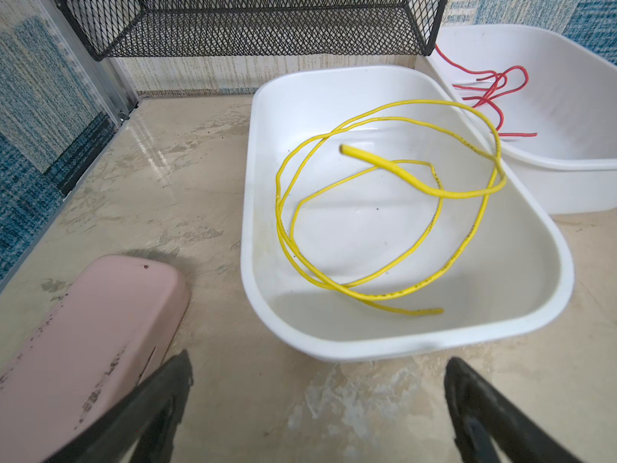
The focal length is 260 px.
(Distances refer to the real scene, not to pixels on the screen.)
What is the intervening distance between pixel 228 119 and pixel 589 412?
0.39 m

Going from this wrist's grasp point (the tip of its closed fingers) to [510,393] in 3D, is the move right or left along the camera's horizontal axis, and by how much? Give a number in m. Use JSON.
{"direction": "right", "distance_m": 0.113}

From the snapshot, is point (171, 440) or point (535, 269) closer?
point (171, 440)

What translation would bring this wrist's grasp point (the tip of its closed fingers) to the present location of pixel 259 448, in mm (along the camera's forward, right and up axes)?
(46, -28, -59)

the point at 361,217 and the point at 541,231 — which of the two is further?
the point at 361,217

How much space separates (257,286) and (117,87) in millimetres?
420

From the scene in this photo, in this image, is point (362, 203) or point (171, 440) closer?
point (171, 440)

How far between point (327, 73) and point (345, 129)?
0.171ft

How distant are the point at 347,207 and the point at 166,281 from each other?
0.14 metres

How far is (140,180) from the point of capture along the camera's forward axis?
0.27 meters

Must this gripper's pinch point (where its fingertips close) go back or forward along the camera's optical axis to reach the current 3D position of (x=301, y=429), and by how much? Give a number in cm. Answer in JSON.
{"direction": "forward", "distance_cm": 4.9}

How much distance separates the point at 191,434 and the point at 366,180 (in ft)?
0.70

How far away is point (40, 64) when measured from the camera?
0.30m

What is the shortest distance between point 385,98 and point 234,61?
0.752 feet

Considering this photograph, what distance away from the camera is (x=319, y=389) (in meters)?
0.15

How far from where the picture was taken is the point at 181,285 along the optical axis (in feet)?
0.57

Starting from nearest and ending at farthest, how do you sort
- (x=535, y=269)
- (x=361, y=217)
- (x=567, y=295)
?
(x=567, y=295)
(x=535, y=269)
(x=361, y=217)

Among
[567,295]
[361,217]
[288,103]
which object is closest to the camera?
[567,295]

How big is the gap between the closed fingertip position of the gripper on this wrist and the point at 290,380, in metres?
0.07

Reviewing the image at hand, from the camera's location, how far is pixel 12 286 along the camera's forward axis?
0.681 feet

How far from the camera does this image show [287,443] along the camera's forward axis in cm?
14.1

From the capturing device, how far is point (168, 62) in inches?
14.36

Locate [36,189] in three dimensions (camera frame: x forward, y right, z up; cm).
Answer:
(30.0, -30.5, 4.4)

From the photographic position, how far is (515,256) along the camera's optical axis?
5.77 inches

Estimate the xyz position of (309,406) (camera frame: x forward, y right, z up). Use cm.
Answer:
(15.0, 0.1, -9.3)

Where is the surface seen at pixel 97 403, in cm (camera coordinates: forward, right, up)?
(13.1, -10.2, -7.8)

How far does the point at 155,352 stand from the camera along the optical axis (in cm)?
16.1
